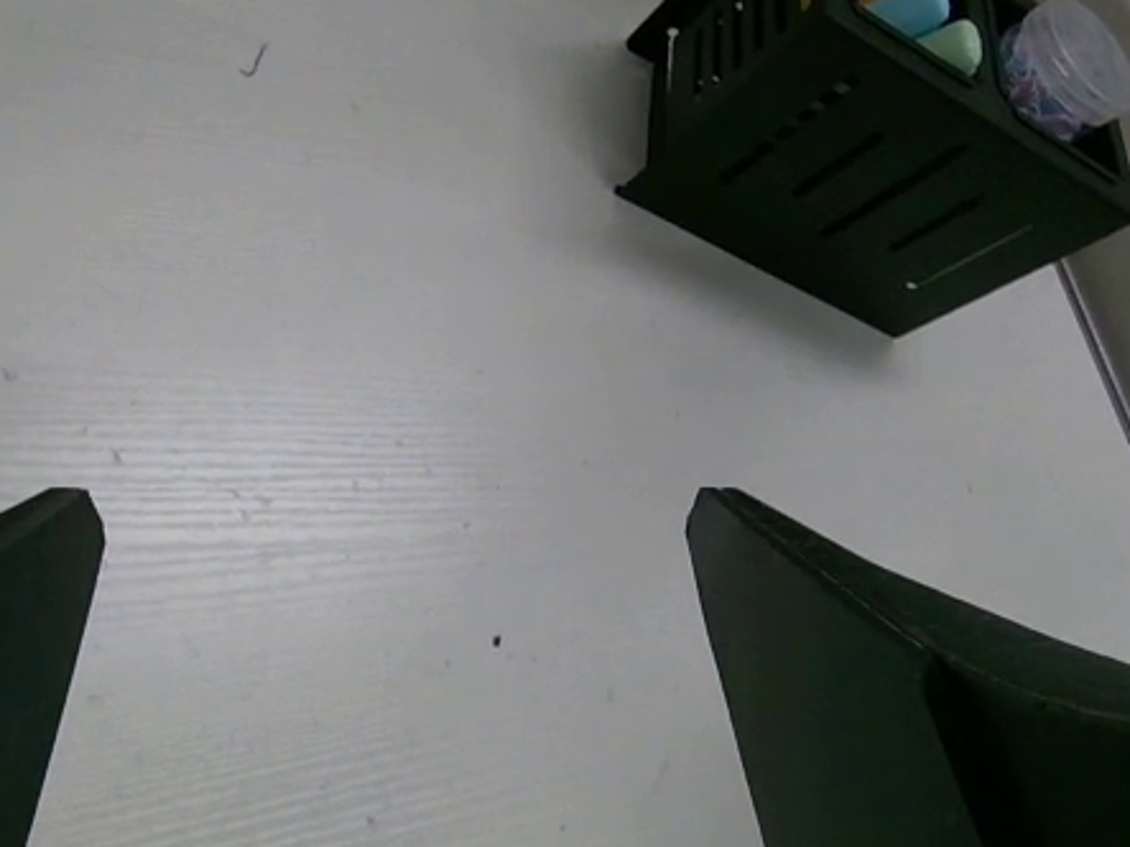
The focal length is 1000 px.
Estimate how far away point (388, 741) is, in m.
0.32
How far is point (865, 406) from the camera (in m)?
0.50
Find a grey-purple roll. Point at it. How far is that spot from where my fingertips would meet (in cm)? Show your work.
Where the fingertips would meet: pixel (391, 509), depth ≈ 14.9 cm
Grey-purple roll: pixel (1067, 59), depth ≈ 41.4 cm
Ahead = object depth - fingertip depth = 41.4 - 14.9 = 26.5 cm
Right of the fingertips ≈ 27.3 cm
Down from the fingertips ≈ -15.9 cm
Distance = √(ahead² + right² + down²) = √(26.5² + 27.3² + (-15.9)²) = 41.2 cm
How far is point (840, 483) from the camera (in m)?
0.47
